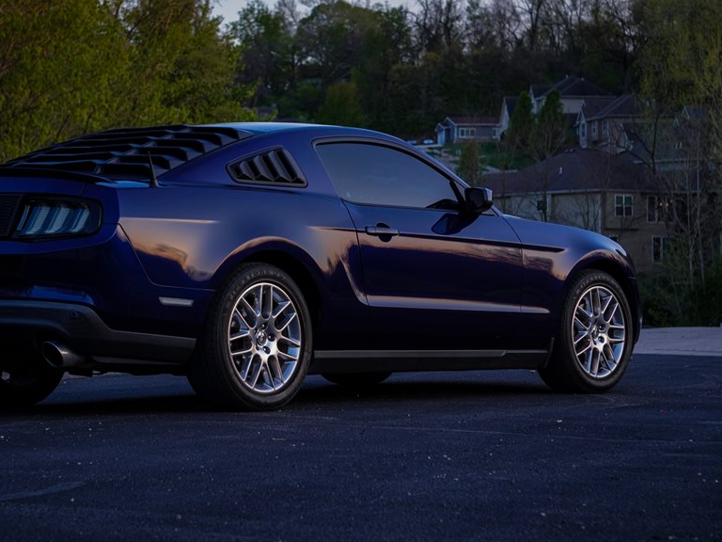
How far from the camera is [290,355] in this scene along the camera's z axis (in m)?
7.38

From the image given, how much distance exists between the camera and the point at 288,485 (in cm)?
478

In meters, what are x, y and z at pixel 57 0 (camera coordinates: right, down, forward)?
(-5.02, -4.47, 23.35)

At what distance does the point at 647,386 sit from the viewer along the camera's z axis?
9.56 meters

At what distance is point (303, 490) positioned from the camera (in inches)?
184

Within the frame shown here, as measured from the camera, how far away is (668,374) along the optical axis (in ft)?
35.5

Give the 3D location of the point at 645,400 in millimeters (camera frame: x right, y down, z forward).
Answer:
(1662, 756, 8363)

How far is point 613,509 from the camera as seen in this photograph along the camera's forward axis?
4403 millimetres

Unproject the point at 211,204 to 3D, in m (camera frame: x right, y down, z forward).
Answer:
(-0.74, -0.33, 7.03)

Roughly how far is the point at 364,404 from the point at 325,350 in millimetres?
633

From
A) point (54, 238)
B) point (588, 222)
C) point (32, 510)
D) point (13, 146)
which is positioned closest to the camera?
point (32, 510)

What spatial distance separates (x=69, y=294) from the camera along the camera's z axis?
21.8 feet

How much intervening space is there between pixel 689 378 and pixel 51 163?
510cm

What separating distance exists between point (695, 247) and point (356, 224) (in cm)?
5222

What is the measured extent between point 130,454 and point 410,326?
2791 mm

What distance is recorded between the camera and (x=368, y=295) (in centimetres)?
778

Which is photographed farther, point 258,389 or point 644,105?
point 644,105

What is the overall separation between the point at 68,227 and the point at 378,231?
187cm

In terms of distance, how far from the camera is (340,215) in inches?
304

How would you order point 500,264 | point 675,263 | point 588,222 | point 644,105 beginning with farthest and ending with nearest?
1. point 588,222
2. point 644,105
3. point 675,263
4. point 500,264

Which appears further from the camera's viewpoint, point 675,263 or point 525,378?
point 675,263

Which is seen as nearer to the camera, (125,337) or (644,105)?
(125,337)

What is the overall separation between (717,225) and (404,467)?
5465cm
